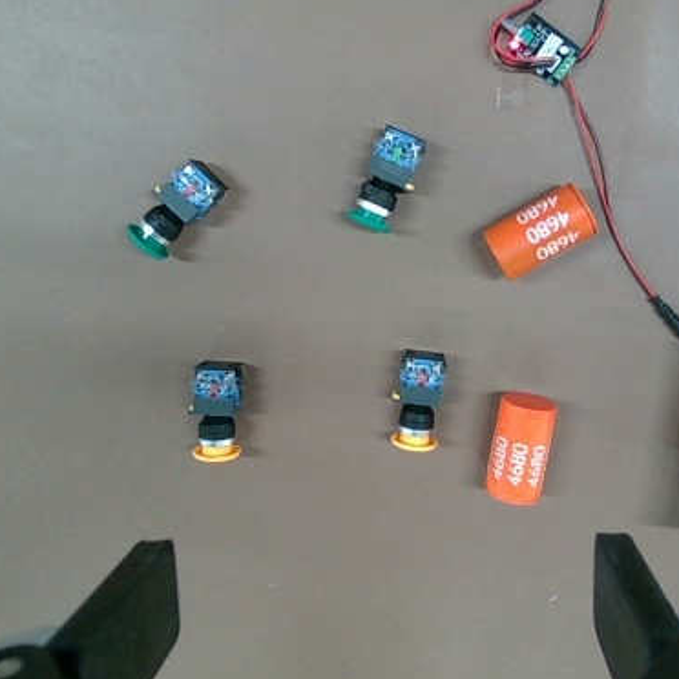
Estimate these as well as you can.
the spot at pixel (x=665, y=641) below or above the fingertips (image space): Below
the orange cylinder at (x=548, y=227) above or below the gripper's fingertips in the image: Above
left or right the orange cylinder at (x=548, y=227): Right
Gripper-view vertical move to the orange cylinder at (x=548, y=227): Up
